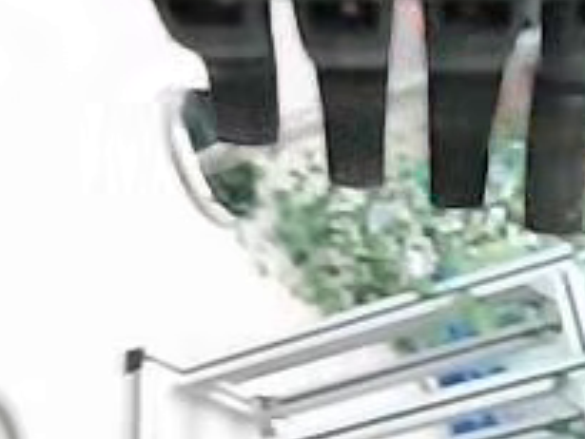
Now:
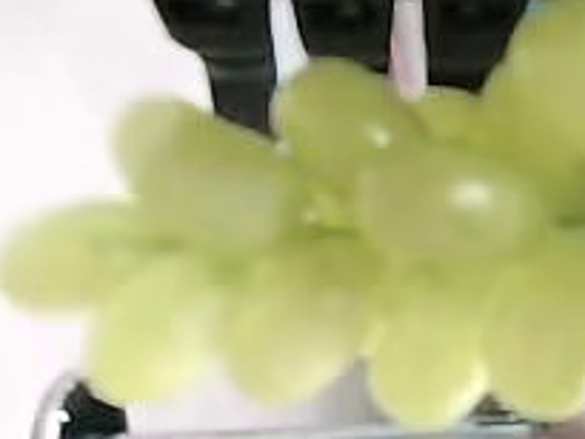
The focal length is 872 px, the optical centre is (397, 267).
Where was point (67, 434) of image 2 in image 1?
[196, 146]
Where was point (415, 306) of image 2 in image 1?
out of view
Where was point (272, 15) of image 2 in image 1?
on the gripper
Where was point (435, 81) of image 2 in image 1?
on the gripper
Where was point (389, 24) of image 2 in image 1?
on the gripper
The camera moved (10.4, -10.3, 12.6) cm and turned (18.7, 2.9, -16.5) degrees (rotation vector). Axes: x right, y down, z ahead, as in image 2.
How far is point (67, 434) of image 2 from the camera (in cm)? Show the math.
In image 1: (196, 146)
Lens distortion: small
Without the rotation = (196, 146) rotated by (-18.7, -2.9, 16.5) degrees = (152, 370)
Shift in x = 152 - 67 = 85 px
Pixels from centre = 152 - 397 = -245 px
Depth = (focal length * move right - pixels from centre * move ahead) / shift = (872 * 10.4 - (-245) * 12.6) / 85 = (9068.8 - (-3087)) / 85 = 12155.8 / 85 = 143.0 cm
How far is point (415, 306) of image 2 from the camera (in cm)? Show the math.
In image 1: out of view, so can't triangulate
Depth by eye ~ 10.5 cm
